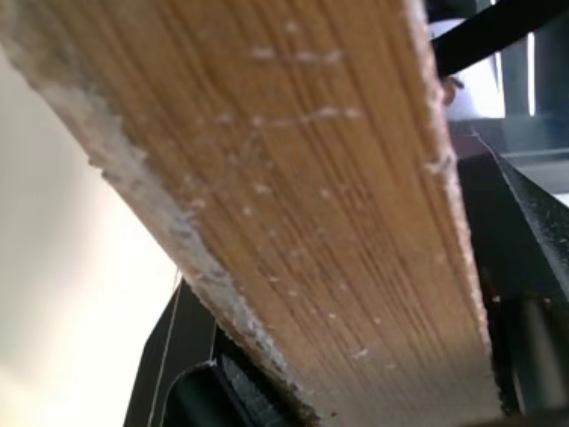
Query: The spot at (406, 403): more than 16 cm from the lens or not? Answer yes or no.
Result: No
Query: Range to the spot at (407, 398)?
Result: 7.2 cm
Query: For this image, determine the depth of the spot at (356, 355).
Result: 6.5 cm
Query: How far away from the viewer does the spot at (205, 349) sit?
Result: 7.1 cm
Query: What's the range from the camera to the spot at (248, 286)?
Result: 6.3 cm
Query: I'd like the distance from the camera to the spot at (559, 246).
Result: 7.1 cm
